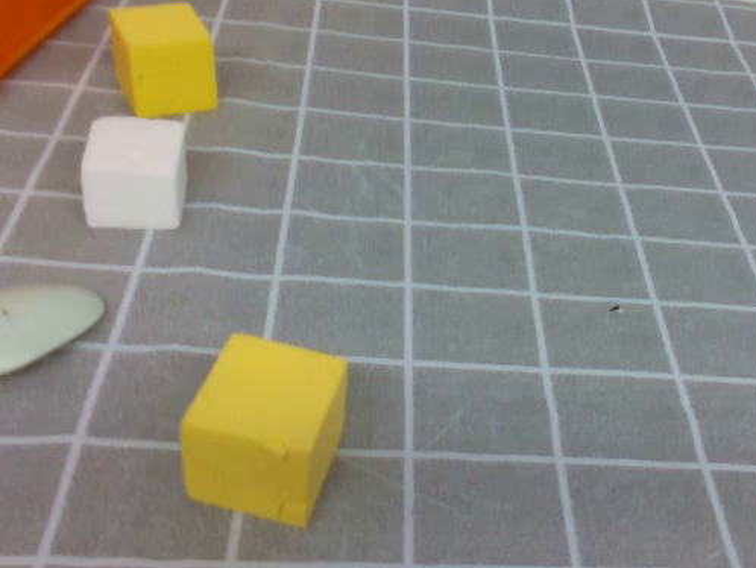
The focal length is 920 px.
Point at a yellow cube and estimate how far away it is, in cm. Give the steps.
Pixel: (261, 430)
Endpoints: (240, 510), (283, 344)
Span in pixels = √((283 − 240)² + (510 − 344)²) = 171 px
Actual span ≈ 4.8 cm
Depth = focal length × actual span ÷ span in pixels = 920 × 4.8 ÷ 171 = 25.8 cm
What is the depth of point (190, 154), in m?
0.391
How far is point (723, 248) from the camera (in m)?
0.397
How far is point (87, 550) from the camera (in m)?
0.250
